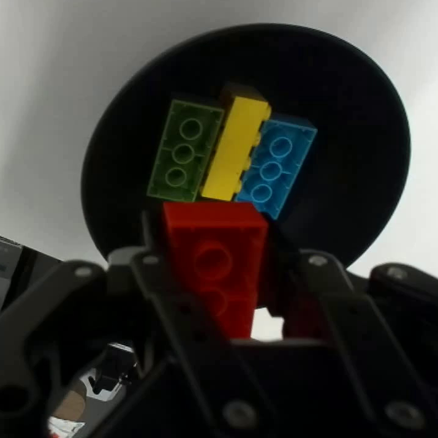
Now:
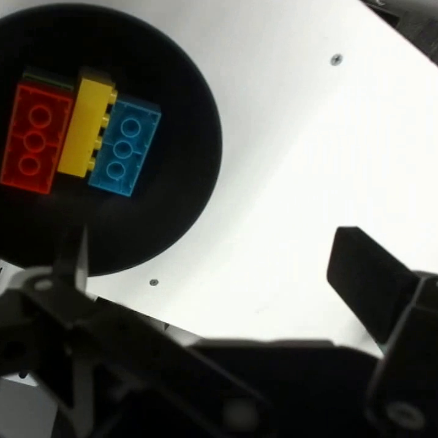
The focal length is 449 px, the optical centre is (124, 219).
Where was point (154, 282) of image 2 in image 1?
hidden
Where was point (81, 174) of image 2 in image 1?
[227, 197]
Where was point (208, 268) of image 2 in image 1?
hidden
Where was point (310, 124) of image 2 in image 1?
out of view
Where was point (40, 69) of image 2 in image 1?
[187, 92]
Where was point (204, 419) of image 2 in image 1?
on the gripper
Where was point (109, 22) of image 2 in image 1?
[288, 40]
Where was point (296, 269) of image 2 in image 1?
out of view
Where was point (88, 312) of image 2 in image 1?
on the gripper
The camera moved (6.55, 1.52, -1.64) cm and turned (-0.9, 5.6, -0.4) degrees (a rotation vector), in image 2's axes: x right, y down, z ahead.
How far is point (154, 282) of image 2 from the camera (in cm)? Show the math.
Same point in image 1: hidden, so can't triangulate
Estimated depth ≈ 40.5 cm
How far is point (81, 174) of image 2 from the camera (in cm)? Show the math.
Same point in image 1: (227, 197)
Lens distortion: small
Corrected for the turn = (227, 197) rotated by (0.9, -5.6, 0.4) degrees = (182, 191)
Shift in x = 182 - 81 = 101 px
Pixels from centre = 182 - 124 = 58 px
Depth = (focal length · move right - pixels from centre · move ahead) / shift = (449 · 6.55 - 58 · (-1.64)) / 101 = (2940.95 - (-95.12)) / 101 = 3036.07 / 101 = 30.1 cm
